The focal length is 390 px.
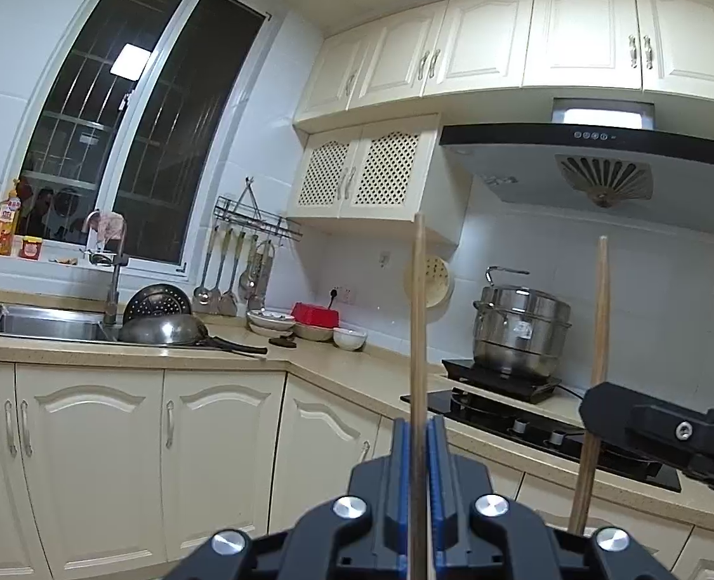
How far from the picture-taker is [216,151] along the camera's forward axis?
158.9cm

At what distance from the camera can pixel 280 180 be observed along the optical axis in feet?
5.873

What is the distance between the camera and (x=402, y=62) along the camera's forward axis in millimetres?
1345

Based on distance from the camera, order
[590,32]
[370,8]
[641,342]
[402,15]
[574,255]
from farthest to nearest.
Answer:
[370,8]
[402,15]
[574,255]
[641,342]
[590,32]

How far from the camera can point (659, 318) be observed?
3.277 feet

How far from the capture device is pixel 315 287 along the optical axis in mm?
2046

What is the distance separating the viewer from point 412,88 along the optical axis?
1285 millimetres

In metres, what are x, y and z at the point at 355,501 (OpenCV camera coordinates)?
(-0.002, 0.046, 0.077)

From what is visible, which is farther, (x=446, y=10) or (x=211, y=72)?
(x=211, y=72)

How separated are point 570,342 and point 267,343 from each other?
110.8 cm

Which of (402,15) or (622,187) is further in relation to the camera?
(402,15)

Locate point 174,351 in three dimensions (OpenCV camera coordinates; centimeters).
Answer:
(-52.0, 15.7, 100.8)

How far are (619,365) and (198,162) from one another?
1.839 metres

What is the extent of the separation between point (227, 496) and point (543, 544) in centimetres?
132.9

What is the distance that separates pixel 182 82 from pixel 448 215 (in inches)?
50.77

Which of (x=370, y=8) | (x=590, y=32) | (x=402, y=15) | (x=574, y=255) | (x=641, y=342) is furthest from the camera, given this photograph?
(x=370, y=8)

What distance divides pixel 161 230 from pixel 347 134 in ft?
2.944

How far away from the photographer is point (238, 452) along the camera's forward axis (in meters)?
1.149

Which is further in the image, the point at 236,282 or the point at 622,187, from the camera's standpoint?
the point at 236,282

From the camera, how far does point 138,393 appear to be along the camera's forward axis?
0.891 m

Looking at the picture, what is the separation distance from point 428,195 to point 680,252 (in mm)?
915

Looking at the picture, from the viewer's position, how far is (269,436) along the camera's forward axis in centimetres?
123.7

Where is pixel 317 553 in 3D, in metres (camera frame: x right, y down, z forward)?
(-0.009, 0.049, 0.062)
